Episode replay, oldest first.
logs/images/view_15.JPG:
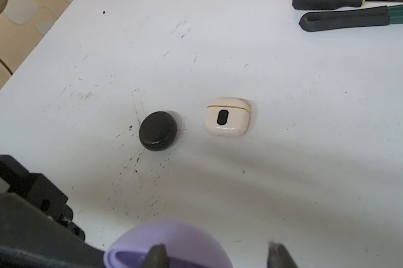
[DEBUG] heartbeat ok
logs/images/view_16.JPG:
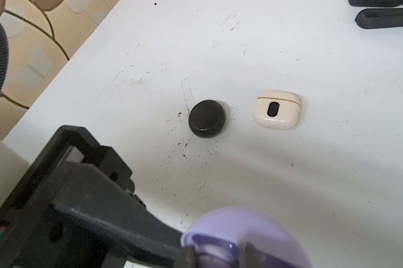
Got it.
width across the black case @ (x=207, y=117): 2.0 inches.
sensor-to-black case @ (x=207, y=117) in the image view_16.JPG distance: 14.5 inches.
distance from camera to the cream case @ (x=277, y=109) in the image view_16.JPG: 13.2 inches.
